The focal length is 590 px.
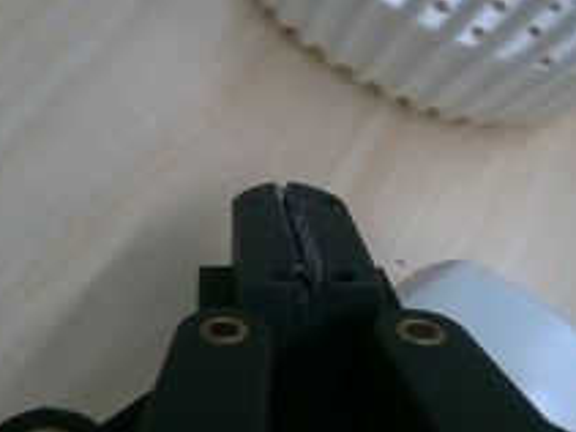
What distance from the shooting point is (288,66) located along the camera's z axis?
0.464 feet

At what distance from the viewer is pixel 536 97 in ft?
0.42

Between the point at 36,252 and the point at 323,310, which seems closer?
the point at 323,310

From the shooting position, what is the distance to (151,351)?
115 mm

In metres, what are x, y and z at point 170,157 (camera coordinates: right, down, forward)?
(-0.026, -0.013, 0.127)

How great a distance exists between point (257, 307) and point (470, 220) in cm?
7.9

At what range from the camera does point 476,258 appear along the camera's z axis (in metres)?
0.14

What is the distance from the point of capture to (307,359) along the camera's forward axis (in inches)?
3.15

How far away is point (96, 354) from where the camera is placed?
0.11 metres

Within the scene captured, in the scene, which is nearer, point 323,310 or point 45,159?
point 323,310

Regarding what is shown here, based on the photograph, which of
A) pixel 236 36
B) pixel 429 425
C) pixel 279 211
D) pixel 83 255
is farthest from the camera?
pixel 236 36

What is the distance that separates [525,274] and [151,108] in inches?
3.66

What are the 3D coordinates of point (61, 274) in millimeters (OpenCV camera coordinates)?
(-45, 12, 115)

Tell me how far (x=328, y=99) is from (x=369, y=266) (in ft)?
0.22

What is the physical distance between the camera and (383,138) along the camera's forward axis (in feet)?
0.47

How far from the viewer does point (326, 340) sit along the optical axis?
0.262ft

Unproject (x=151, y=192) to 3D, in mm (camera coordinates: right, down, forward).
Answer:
(-29, -5, 124)

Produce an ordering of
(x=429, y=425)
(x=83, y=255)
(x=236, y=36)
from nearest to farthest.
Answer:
(x=429, y=425) < (x=83, y=255) < (x=236, y=36)

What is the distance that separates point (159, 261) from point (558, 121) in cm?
10.7

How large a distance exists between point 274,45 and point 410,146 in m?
0.04

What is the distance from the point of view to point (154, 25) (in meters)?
0.14

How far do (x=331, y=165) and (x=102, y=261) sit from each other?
0.06 metres

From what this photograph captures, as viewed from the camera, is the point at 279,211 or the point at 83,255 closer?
the point at 279,211
